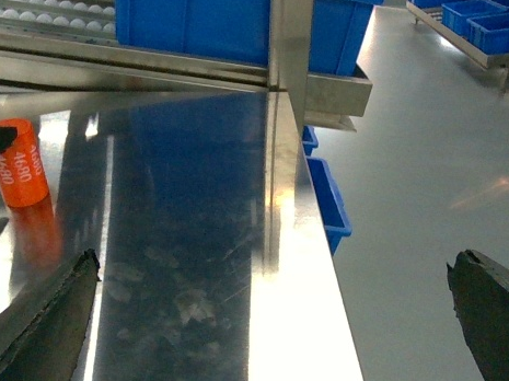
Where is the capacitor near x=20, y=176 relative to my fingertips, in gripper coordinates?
Shift 9.0 in to the left, 6.4 in down and 11.7 in forward.
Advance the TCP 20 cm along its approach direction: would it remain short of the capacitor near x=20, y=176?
yes
